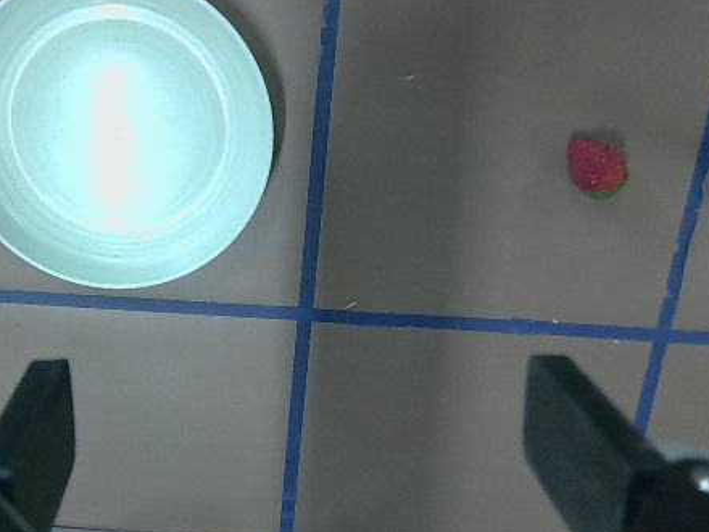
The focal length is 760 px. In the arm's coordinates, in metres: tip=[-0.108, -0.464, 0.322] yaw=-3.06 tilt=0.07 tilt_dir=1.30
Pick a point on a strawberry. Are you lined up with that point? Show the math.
Strawberry: pixel (597, 166)
Going straight down, the gripper lands at: (285, 113)
Offset right in the picture ~ 0.186 m
Offset up in the picture ~ -0.032 m
Picture right, in the arm's axes = (cos(yaw), sin(yaw)) = (cos(-3.06), sin(-3.06)) = (-0.997, -0.082)
Picture up, in the arm's axes = (-sin(yaw), cos(yaw)) = (0.082, -0.997)
Move = offset right * picture right + offset up * picture up = 0.186 * (-0.997, -0.082) + (-0.032) * (0.082, -0.997) = (-0.188, 0.017) m
Target = tip + move = (-0.108, -0.464) + (-0.188, 0.017) = (-0.296, -0.447) m
Distance to move = sqrt((-0.188)**2 + 0.017**2) = 0.189 m
Lined up (within 0.02 m)? 0.189 >= 0.02, so no
